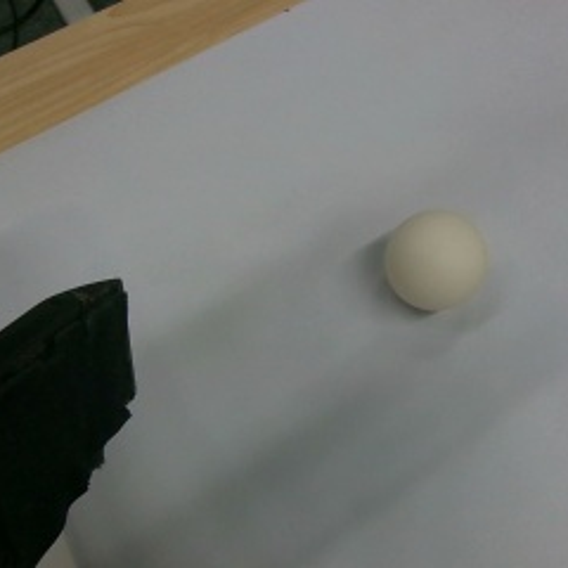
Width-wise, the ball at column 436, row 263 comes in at 3.9 cm.
